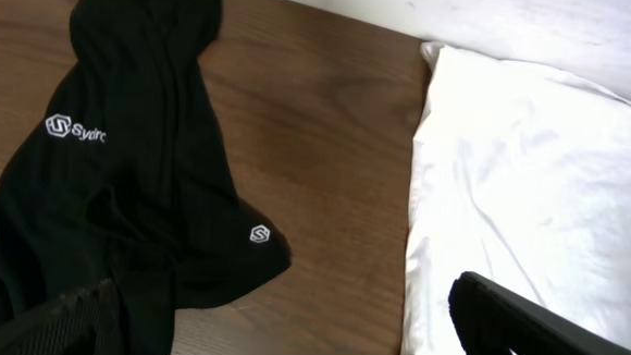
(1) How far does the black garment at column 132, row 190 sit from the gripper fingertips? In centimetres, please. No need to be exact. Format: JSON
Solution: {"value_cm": 26}
